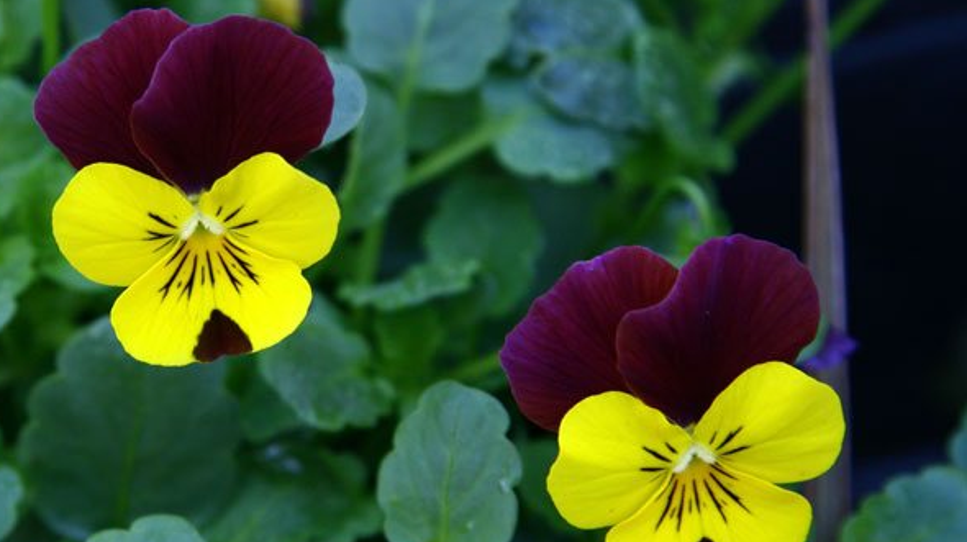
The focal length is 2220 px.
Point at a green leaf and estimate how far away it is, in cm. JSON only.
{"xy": [127, 438], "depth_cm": 23.5}
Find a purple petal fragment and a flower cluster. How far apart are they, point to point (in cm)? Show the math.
Purple petal fragment: at (231, 100), depth ≈ 19.6 cm
Flower cluster: at (679, 413), depth ≈ 19.6 cm
Difference across the image ≈ 4.8 cm
Depth difference = 19.6 - 19.6 = 0.0 cm
Straight-line distance = sqrt(difference across the image^2 + depth difference^2) = sqrt(4.8^2 + 0.0^2) = 4.8 cm
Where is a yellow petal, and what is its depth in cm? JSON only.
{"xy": [705, 537], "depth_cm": 19.6}
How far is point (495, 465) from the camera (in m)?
0.21
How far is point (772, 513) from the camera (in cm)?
19.5
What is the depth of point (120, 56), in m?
0.20
